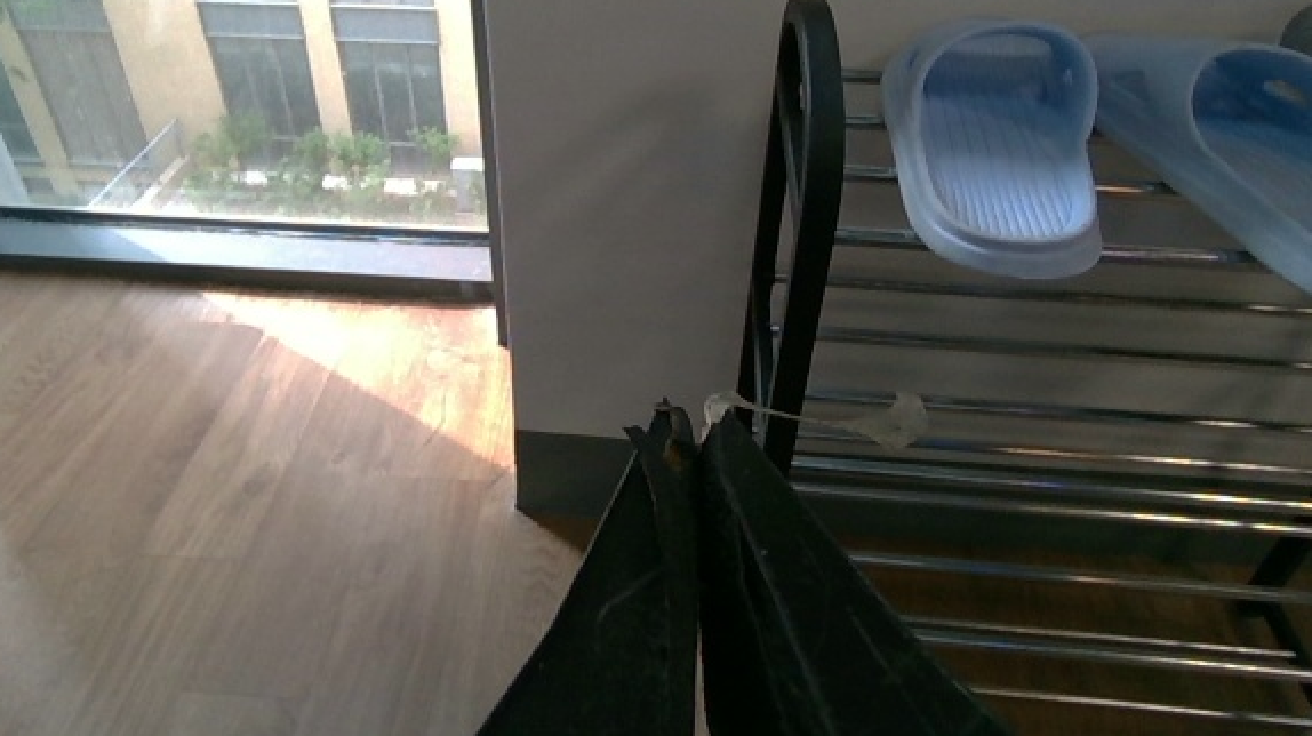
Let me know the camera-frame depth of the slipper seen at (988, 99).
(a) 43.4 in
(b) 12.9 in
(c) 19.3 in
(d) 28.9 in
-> (c)
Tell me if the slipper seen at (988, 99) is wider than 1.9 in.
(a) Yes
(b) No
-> (a)
